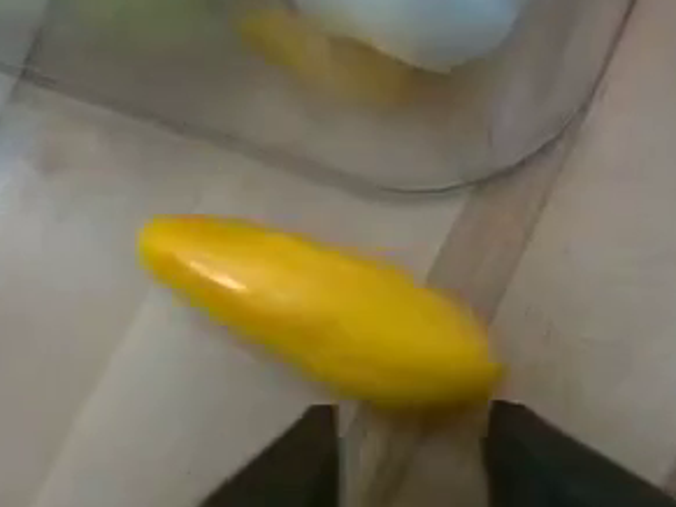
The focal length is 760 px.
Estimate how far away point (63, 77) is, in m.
0.150
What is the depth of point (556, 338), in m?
0.111
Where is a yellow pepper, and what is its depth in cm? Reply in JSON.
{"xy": [319, 315], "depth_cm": 10.6}
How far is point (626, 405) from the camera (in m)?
0.106
